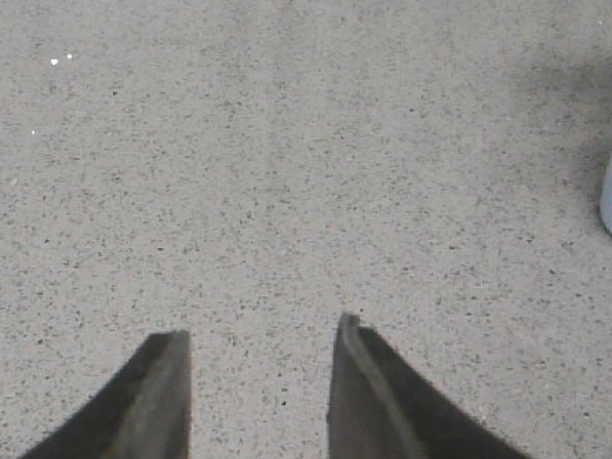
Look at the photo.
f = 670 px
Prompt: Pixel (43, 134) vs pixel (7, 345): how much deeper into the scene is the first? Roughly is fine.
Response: 99 mm behind.

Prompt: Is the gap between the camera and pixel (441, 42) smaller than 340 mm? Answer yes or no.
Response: no

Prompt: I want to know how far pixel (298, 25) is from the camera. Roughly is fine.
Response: Somewhere near 522 mm.

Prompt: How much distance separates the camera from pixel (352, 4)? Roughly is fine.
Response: Approximately 544 mm.

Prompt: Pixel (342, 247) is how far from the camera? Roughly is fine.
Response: 385 mm.

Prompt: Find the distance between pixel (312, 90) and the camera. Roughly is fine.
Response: I'd say 474 mm.

